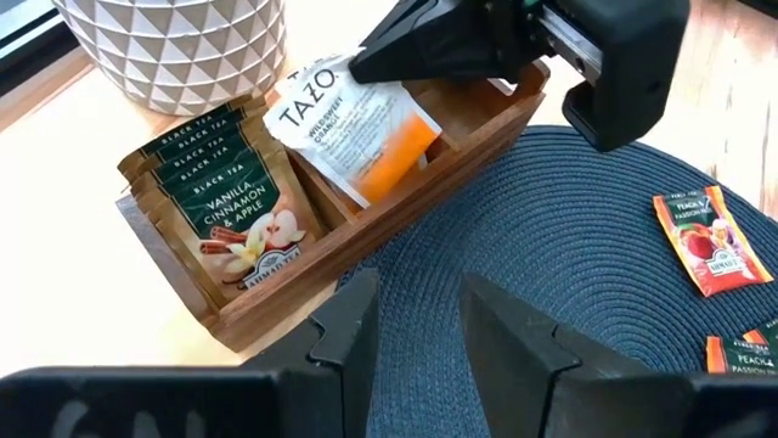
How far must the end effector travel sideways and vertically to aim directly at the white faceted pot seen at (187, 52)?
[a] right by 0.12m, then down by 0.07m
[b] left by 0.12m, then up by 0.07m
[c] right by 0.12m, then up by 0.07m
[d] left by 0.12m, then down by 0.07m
[b]
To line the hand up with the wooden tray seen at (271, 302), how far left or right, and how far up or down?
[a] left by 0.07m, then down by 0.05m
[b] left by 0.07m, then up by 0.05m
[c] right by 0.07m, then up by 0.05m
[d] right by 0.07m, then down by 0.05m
[a]
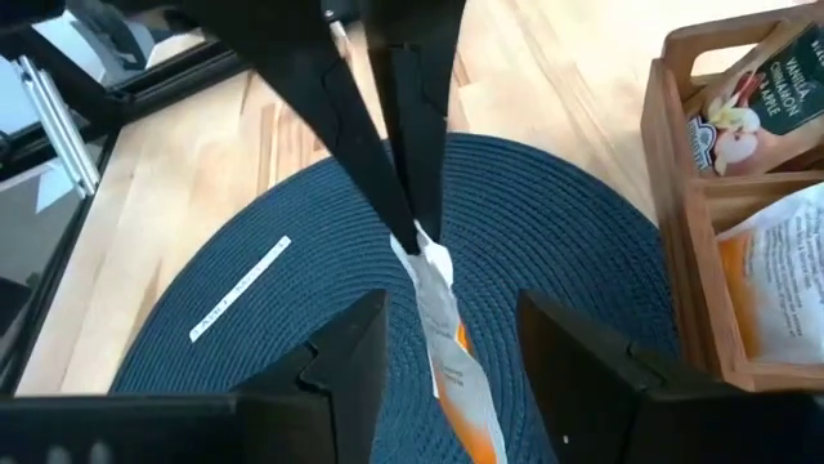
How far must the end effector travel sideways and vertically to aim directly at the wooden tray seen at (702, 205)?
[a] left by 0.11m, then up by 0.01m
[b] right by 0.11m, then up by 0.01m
[b]
